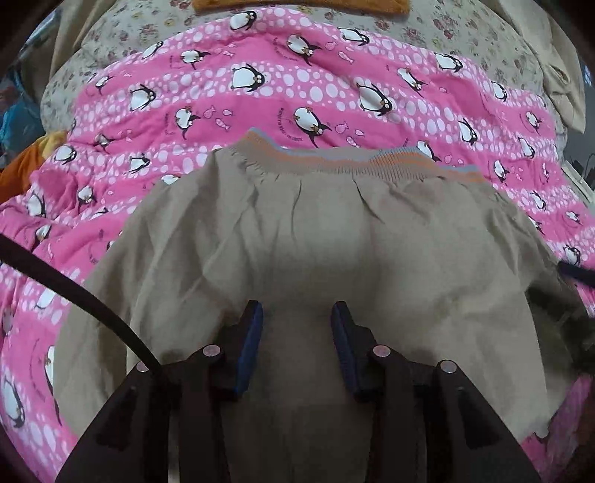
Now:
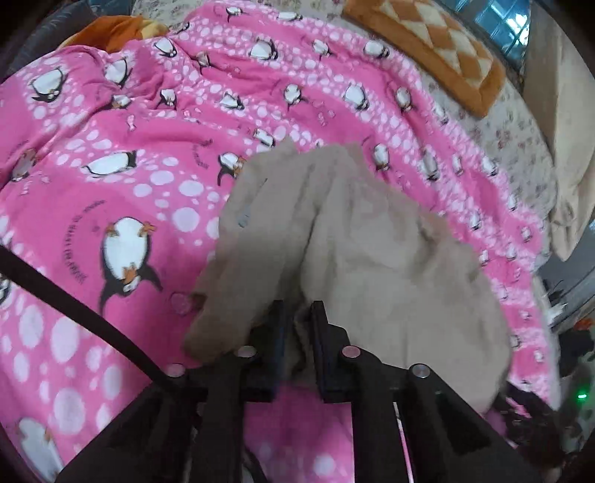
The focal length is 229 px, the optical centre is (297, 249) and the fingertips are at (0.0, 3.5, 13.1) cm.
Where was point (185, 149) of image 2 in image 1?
[83, 253]
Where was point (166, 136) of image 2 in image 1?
[72, 249]
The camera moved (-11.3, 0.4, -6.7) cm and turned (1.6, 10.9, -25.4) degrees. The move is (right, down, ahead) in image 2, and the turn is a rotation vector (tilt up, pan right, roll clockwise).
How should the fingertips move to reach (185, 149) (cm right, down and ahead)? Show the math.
In image 1: (83, 253)
Lens distortion: too large to triangulate
Depth by eye: about 17.8 cm
Right of the camera: about -10.3 cm
Down from the camera: about -9.1 cm
Offset = (right, down, depth) - fingertips = (-10.3, -9.1, 17.8) - (0.0, 3.5, 13.1) = (-10.3, -12.6, 4.7) cm
Between the fingers? no
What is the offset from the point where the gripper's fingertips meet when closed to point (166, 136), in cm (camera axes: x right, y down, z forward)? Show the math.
In image 1: (72, 249)
Lens distortion: too large to triangulate
Depth by eye: about 17.7 cm
Right of the camera: about -12.9 cm
Down from the camera: about -11.0 cm
Offset = (right, down, depth) - fingertips = (-12.9, -11.0, 17.7) - (0.0, 3.5, 13.1) = (-12.9, -14.5, 4.6) cm
Between the fingers? no
